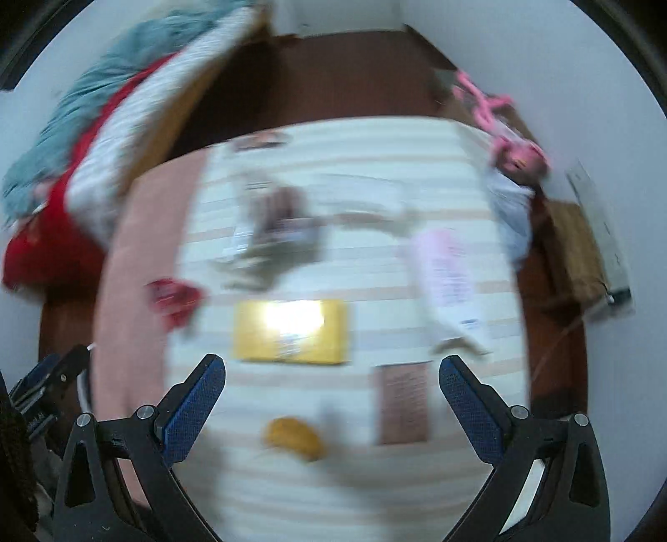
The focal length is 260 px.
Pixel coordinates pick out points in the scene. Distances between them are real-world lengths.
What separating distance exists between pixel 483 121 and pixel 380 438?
0.925m

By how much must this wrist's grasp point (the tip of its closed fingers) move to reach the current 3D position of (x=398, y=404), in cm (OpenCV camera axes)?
(5.8, 7.0, 7.2)

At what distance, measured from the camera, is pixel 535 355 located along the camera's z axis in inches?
21.70

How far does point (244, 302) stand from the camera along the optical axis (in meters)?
0.237

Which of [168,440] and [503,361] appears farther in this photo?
[503,361]

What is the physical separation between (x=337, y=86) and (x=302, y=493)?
1.483 metres

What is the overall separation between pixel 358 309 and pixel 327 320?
3.2cm

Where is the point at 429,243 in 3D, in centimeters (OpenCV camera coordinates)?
(8.3, -3.3, 20.3)

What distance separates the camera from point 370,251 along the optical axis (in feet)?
0.814

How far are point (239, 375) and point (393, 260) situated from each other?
0.615 feet

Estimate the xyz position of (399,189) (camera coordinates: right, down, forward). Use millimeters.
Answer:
(61, -84, 214)

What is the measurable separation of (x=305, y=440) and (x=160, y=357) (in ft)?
0.632

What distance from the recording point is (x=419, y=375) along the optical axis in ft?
0.678

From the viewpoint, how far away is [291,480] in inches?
7.44

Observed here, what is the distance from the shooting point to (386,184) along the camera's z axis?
21.4cm

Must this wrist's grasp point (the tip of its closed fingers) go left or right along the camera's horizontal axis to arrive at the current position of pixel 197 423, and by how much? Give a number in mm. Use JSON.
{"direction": "left", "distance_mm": 51}

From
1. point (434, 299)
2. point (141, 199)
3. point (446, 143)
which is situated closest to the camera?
point (434, 299)

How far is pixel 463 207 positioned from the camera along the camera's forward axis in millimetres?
250

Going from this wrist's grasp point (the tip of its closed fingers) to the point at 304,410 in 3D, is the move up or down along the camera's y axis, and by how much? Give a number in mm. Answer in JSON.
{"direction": "down", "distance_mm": 78}

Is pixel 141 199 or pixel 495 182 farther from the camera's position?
pixel 495 182

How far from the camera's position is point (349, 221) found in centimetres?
26.2

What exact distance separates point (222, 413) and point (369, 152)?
1.118 feet

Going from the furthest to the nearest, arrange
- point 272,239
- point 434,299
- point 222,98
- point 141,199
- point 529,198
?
1. point 222,98
2. point 529,198
3. point 141,199
4. point 272,239
5. point 434,299

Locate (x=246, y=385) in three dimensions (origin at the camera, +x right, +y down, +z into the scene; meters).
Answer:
(-0.081, 0.099, 0.224)

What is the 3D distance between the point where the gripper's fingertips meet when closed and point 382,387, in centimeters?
10.6

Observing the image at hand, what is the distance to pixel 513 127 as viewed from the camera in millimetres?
619
